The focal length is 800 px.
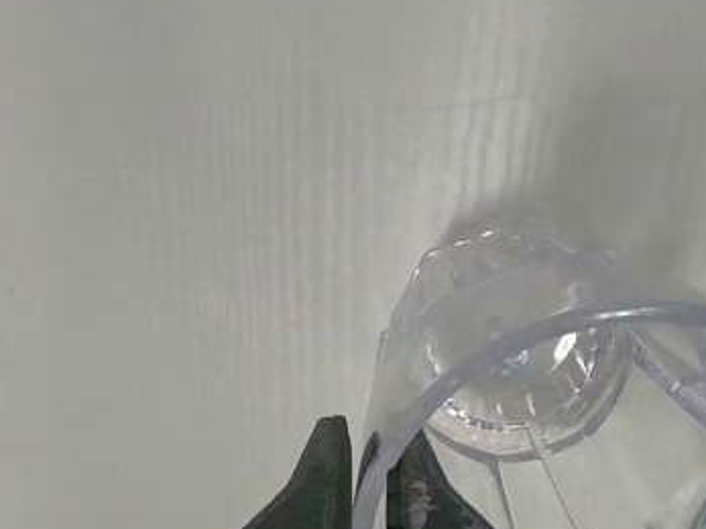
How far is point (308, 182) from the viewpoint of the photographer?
0.220 m

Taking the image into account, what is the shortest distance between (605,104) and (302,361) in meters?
0.110

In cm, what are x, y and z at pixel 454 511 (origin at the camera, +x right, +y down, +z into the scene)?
(1.3, 3.1, 9.6)

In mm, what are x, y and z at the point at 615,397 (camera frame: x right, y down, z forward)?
(68, 34, 201)

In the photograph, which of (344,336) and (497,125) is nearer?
(497,125)

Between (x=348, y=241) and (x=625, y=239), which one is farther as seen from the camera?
(x=348, y=241)

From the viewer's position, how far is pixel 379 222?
216mm

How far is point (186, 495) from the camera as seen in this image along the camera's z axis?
0.264 m

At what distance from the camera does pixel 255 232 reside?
0.229 meters

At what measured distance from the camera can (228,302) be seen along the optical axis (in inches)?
9.38

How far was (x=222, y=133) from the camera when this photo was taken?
8.83 inches

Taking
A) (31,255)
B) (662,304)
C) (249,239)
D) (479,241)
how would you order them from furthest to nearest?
(31,255) → (249,239) → (479,241) → (662,304)

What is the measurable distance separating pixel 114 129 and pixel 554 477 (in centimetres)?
16.0

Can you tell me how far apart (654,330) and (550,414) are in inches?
1.38

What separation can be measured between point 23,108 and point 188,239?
64mm

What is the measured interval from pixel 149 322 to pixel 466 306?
10.5cm

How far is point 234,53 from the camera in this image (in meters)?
0.217

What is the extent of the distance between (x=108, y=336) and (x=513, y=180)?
0.455 feet

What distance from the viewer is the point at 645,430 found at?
202 mm

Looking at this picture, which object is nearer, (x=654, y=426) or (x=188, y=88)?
(x=654, y=426)

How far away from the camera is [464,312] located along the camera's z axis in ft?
0.660

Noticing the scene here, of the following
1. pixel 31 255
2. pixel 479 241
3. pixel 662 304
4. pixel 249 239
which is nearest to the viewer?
pixel 662 304

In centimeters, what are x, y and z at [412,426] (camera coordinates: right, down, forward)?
(1.0, 2.6, 12.7)
